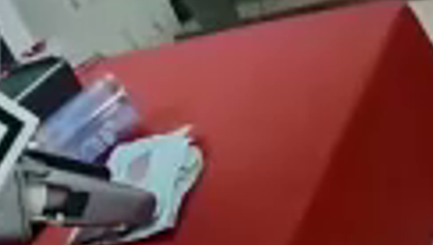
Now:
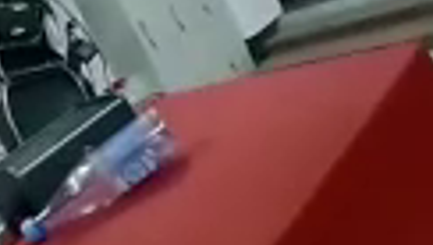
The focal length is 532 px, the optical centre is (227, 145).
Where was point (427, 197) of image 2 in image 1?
[405, 166]
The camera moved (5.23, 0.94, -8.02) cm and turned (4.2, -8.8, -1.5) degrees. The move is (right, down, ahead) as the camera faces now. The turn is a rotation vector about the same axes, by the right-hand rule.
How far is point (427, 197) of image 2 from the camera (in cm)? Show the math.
Same point in image 1: (405, 166)
Lens distortion: too large to triangulate
Depth by eye ~ 60.7 cm
